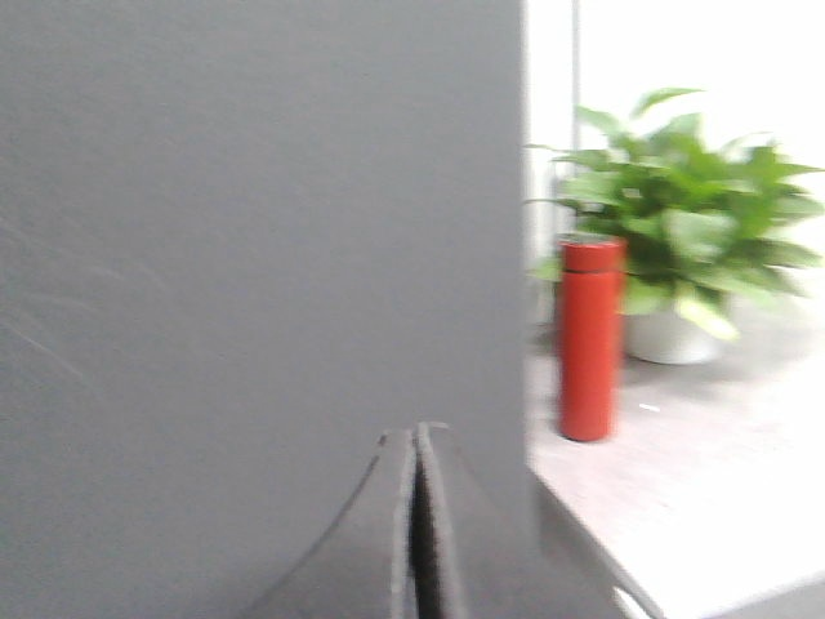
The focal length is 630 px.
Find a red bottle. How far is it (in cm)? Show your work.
Position in the image: (591, 337)
Edges: (586, 441), (592, 238)
Span in pixels = sqrt((592 - 586)^2 + (441 - 238)^2) = 203 px
True span: about 24.0 cm
Depth = focal length * true span / span in pixels = 630 * 24.0 / 203 = 74.5 cm
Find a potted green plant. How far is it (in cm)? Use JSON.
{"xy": [683, 244], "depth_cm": 80.0}
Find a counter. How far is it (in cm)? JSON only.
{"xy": [695, 490], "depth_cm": 64.8}
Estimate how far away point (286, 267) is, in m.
0.35
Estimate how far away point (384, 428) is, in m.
0.39
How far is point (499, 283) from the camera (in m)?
0.38
